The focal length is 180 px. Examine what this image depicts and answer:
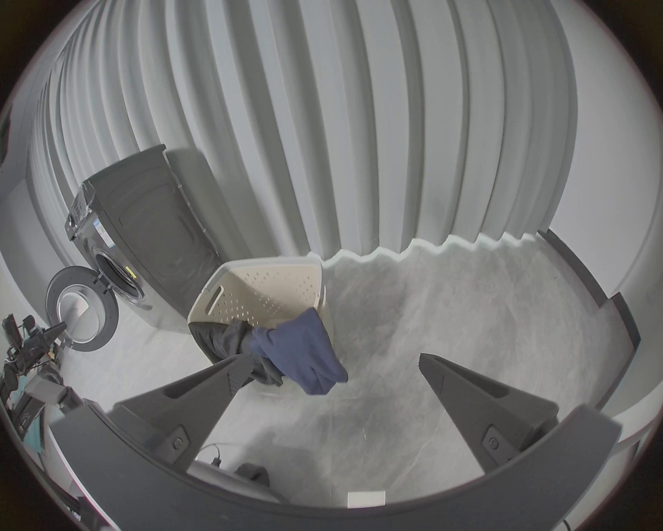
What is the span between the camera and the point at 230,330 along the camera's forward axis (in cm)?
36.5

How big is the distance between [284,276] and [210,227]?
0.626 m

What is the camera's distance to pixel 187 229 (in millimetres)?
683

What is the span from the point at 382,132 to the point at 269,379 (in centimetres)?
94.8

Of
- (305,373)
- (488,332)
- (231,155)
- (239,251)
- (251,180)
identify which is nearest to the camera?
(305,373)

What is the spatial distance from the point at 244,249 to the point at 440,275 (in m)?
1.107

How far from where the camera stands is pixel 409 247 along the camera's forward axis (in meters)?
1.018

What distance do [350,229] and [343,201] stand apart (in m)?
0.154

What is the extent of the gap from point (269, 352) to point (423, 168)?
91.0 cm

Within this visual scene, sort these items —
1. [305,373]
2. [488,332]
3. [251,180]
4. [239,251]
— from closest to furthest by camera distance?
[305,373]
[488,332]
[251,180]
[239,251]

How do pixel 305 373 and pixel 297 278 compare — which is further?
pixel 297 278

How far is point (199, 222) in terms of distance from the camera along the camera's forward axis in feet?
2.471

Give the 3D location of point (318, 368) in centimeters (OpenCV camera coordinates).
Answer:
(-3.0, 21.8, 34.5)

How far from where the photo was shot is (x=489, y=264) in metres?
0.813

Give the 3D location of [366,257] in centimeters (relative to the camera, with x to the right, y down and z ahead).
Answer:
(19.6, -4.2, 101.5)

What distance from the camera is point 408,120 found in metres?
0.534

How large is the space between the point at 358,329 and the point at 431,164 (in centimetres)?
79.1

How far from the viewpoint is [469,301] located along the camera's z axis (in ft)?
2.256

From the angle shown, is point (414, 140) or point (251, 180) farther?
point (251, 180)

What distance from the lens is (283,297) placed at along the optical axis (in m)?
0.661

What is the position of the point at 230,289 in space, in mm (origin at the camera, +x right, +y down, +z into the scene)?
(-368, 89, 589)

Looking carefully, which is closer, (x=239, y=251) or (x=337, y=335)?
(x=337, y=335)

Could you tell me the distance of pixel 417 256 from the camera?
0.955 meters
